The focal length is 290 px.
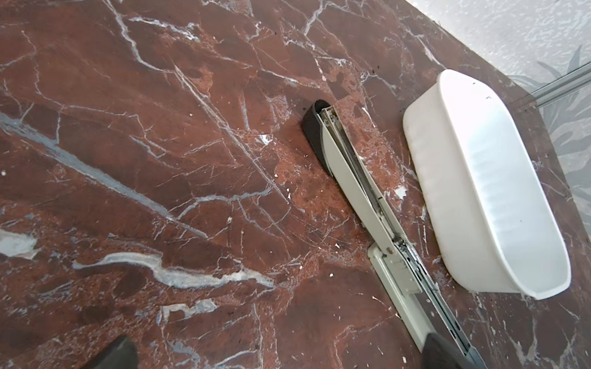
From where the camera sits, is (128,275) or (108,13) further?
(108,13)

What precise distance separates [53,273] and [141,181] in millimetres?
67

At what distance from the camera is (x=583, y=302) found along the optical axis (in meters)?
0.505

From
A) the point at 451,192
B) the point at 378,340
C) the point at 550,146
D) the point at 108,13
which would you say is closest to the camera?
the point at 108,13

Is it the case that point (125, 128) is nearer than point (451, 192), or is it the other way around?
point (125, 128)

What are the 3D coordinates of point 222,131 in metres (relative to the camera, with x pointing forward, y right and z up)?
(0.235, -0.061, 0.040)

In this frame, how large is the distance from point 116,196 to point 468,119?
0.451 m

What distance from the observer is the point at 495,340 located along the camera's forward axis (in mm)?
342

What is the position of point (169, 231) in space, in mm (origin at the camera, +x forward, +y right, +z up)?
(188, -84, -29)

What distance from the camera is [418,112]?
14.10 inches

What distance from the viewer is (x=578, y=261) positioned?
55.3 cm

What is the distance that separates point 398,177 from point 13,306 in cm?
34.1

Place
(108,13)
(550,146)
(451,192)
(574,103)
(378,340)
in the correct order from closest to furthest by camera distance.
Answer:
(108,13) → (378,340) → (451,192) → (550,146) → (574,103)

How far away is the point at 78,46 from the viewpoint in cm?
19.5

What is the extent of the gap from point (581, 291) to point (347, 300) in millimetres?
516

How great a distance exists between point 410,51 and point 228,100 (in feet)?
1.161

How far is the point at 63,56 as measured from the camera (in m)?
0.187

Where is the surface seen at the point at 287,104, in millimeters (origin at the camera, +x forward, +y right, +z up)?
(287, -9, 73)

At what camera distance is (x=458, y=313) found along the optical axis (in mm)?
323

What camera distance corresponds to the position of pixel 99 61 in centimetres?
19.9

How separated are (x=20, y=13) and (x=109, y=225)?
0.482ft

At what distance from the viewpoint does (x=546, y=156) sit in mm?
660
